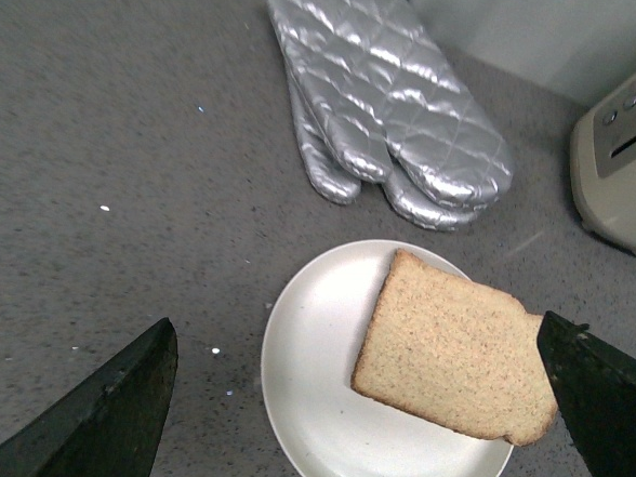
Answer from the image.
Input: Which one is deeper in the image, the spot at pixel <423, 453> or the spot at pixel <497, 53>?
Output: Probably the spot at pixel <497, 53>.
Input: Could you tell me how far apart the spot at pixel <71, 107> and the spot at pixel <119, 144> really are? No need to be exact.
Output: That's roughly 5 centimeters.
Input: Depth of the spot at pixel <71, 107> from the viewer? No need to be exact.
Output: Depth: 33 centimeters.
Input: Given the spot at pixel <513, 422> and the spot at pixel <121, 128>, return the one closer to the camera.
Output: I'd say the spot at pixel <513, 422>.
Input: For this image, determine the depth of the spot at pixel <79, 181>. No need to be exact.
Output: 31 centimeters from the camera.
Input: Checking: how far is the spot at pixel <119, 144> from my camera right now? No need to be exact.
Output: Somewhere near 33 centimeters.
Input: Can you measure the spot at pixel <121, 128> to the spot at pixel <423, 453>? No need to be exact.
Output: It comes to 33 centimeters.
